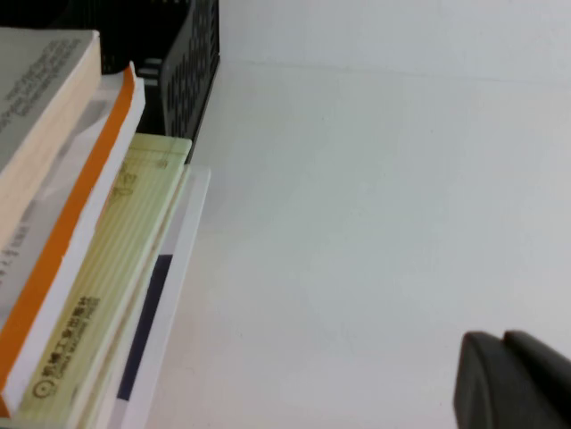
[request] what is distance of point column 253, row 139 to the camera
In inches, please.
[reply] 17.4 inches
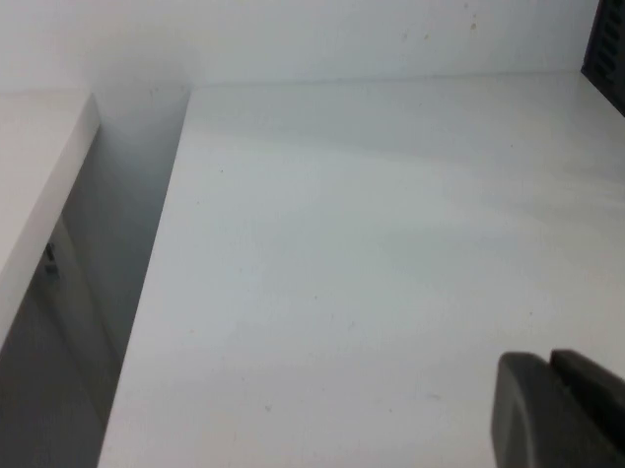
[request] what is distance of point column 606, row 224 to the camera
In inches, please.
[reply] 16.0 inches
